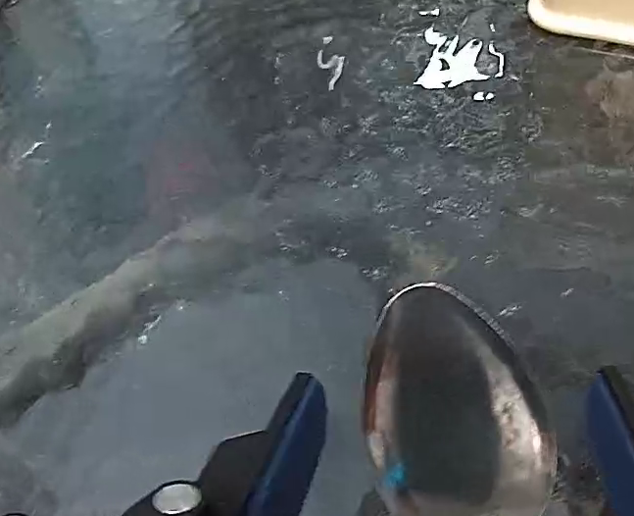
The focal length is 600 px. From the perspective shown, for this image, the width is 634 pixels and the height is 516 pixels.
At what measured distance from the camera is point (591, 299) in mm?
134

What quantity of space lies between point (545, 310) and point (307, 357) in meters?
0.06

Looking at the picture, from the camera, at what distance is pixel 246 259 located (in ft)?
0.54

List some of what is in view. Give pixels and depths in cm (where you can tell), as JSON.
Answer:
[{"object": "metal spoon", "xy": [455, 431], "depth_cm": 10.8}, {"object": "round glass table", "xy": [226, 115]}]

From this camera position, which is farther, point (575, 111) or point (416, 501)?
point (575, 111)

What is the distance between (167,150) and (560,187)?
0.13 metres

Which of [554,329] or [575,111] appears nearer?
[554,329]

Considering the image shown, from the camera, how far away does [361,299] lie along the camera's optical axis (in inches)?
5.88

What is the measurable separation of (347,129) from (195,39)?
9.4cm

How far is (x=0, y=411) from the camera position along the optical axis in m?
0.15

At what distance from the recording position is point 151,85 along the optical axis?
0.22 meters

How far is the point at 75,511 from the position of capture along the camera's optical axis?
13.4 centimetres

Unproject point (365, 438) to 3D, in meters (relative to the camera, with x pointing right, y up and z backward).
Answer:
(0.009, -0.037, -0.119)

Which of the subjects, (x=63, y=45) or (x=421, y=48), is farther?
(x=63, y=45)

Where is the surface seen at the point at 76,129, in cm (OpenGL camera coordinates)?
(-9.6, 4.8, -22.0)

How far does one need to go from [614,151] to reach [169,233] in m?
0.13

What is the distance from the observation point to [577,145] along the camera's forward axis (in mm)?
161

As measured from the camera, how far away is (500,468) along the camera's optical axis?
0.10 metres
